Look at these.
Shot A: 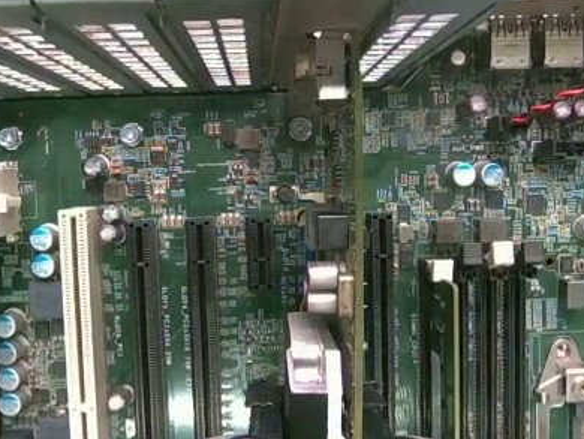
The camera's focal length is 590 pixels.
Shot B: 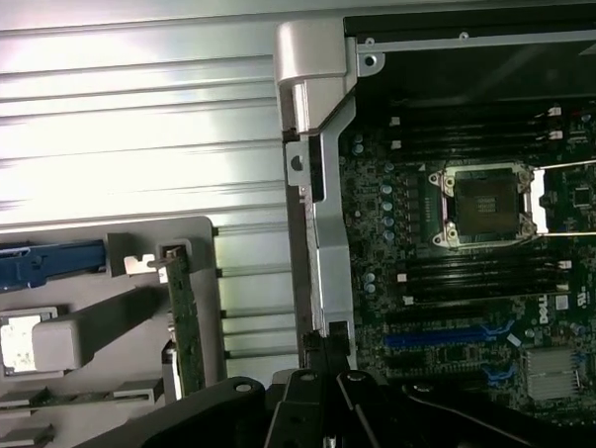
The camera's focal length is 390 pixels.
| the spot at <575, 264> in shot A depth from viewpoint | 0.213 meters |
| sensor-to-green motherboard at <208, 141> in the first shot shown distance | 0.204 meters |
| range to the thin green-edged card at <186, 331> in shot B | 0.309 meters |
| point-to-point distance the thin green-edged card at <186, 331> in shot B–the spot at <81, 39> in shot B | 0.288 meters |
